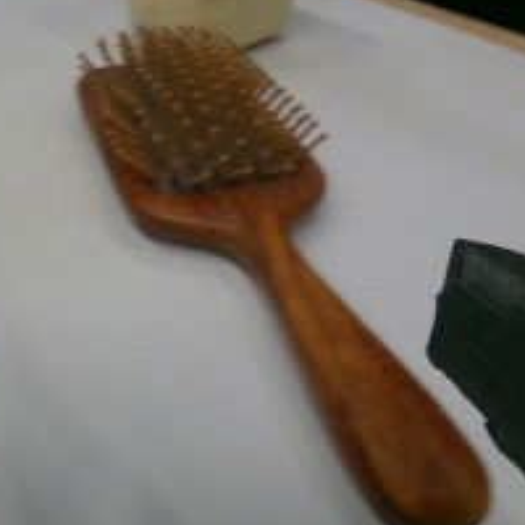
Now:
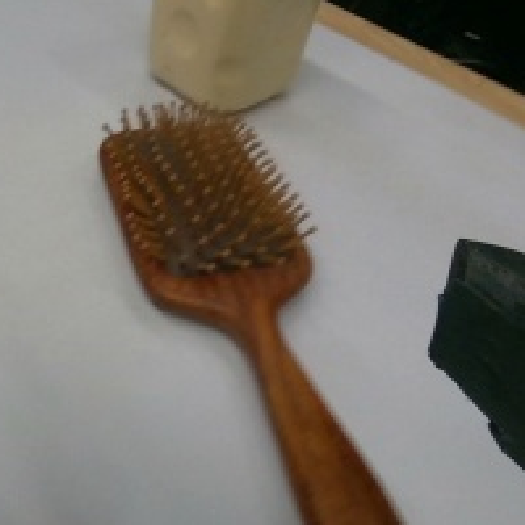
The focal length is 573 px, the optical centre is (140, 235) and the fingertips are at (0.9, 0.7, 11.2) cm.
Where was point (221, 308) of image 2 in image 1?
[223, 225]
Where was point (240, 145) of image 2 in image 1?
[232, 52]
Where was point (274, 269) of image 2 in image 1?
[281, 183]
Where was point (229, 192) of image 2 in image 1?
[223, 95]
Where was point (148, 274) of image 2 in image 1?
[135, 194]
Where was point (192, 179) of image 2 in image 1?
[180, 85]
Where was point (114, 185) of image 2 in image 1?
[92, 110]
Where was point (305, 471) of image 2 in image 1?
[339, 388]
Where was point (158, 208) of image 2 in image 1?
[142, 117]
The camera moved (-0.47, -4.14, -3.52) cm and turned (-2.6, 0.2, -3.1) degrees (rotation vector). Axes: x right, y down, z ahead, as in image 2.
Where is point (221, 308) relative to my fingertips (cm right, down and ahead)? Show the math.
Same point in image 1: (223, 225)
Lens distortion: small
Without the rotation = (223, 225) rotated by (2.6, -0.2, 3.1) degrees = (222, 203)
Parallax in y = 203 - 308 = -105 px
Pixels from centre = 203 - 235 = -32 px
Depth = (focal length * move down - pixels from centre * move ahead) / parallax = (573 * (-4.14) - (-32) * (-3.52)) / (-105) = (-2372.22 - 112.64) / (-105) = -2484.86 / (-105) = 23.7 cm
Right of the camera = (x - centre x) * depth / focal length = (221 - 140) * 23.7 / 573 = 3.4 cm
Down from the camera = (y - centre y) * depth / focal length = (308 - 235) * 23.7 / 573 = 3.0 cm
Offset = (right, down, depth) - fingertips = (3.4, 3.0, 23.7) - (0.9, 0.7, 11.2) = (2.5, 2.3, 12.5) cm
Would closing now pinch that exact spot? no
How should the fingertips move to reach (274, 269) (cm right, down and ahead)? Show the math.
Same point in image 1: (281, 183)
Lens distortion: small
Without the rotation = (281, 183) rotated by (2.6, -0.2, 3.1) degrees = (283, 164)
Parallax in y = 164 - 269 = -105 px
Pixels from centre = 164 - 235 = -71 px
Depth = (focal length * move down - pixels from centre * move ahead) / parallax = (573 * (-4.14) - (-71) * (-3.52)) / (-105) = (-2372.22 - 249.92) / (-105) = -2622.14 / (-105) = 25.0 cm
Right of the camera = (x - centre x) * depth / focal length = (274 - 140) * 25.0 / 573 = 5.8 cm
Down from the camera = (y - centre y) * depth / focal length = (269 - 235) * 25.0 / 573 = 1.5 cm
Offset = (right, down, depth) - fingertips = (5.8, 1.5, 25.0) - (0.9, 0.7, 11.2) = (4.9, 0.8, 13.8) cm
Would closing now pinch that exact spot? no
